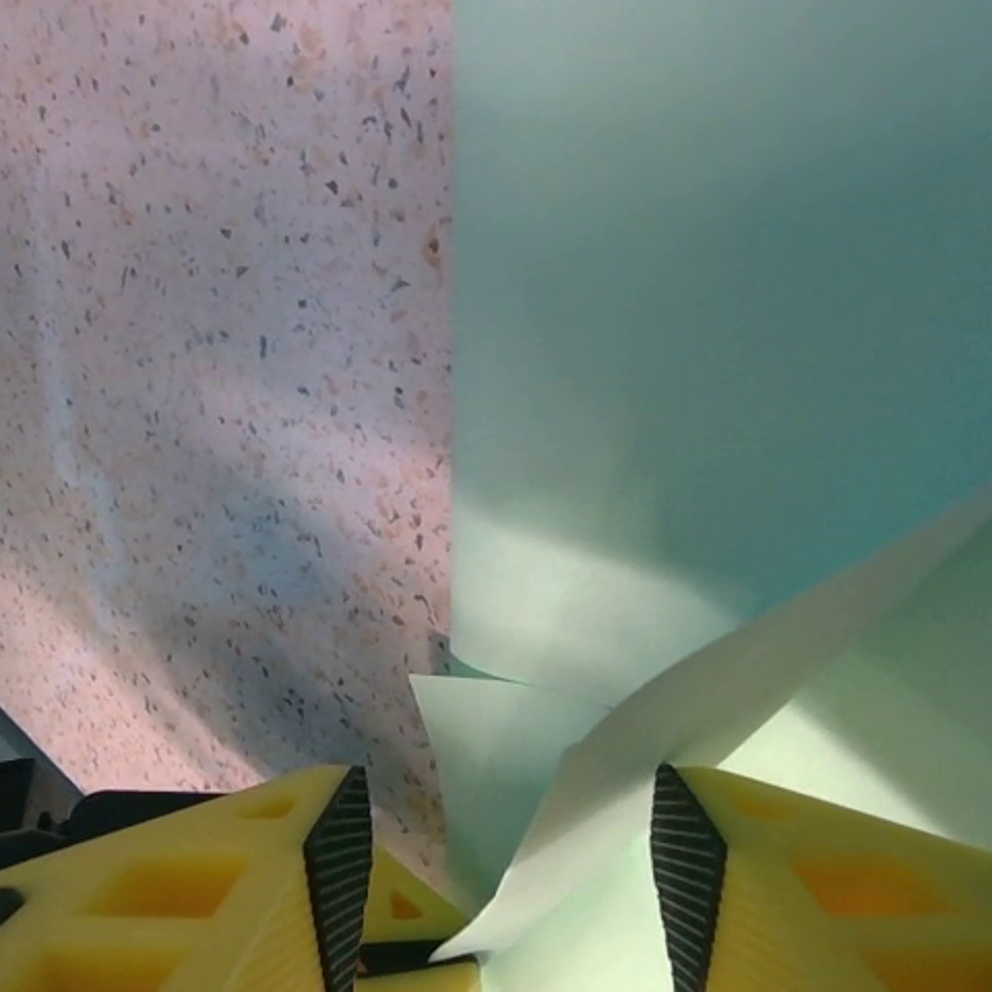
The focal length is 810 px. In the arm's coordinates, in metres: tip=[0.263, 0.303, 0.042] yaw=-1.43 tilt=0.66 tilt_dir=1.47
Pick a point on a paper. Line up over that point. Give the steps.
Paper: pixel (705, 703)
Going straight down, the gripper lands at: (592, 732)
Error right in the picture ≈ 0.013 m
Error up in the picture ≈ 0.006 m
Picture right, in the arm's axes = (cos(yaw), sin(yaw)) = (cos(-1.43), sin(-1.43)) = (0.140, -0.990)
Picture up, in the arm's axes = (-sin(yaw), cos(yaw)) = (0.990, 0.140)
Move = error right × picture right + error up × picture up = 0.013 × (0.140, -0.990) + 0.006 × (0.990, 0.140) = (0.008, -0.012) m
New position = tip + move = (0.263, 0.303) + (0.008, -0.012) = (0.271, 0.291) m
Length of the move = √(0.008² + (-0.012)²) = 0.014 m
Lined up already (within 0.02 m)? 0.014 < 0.02, so yes
